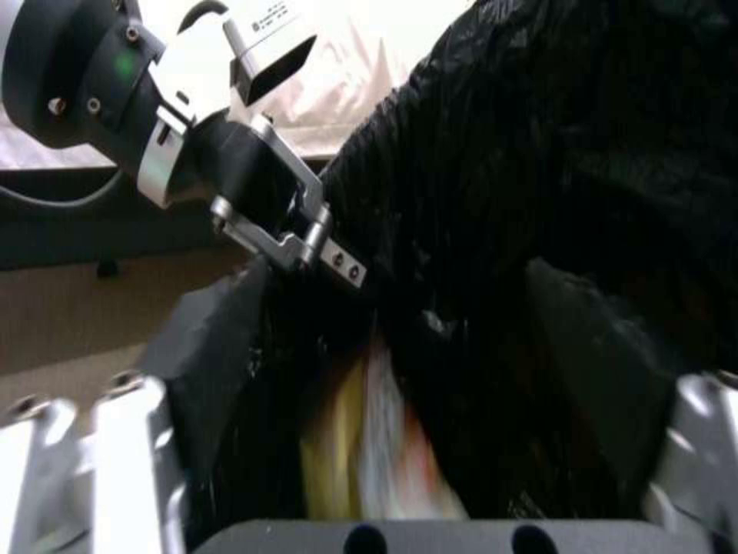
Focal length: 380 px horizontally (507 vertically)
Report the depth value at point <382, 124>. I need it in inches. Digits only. 8.0
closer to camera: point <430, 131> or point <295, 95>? point <430, 131>
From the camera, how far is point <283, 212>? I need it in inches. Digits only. 7.5
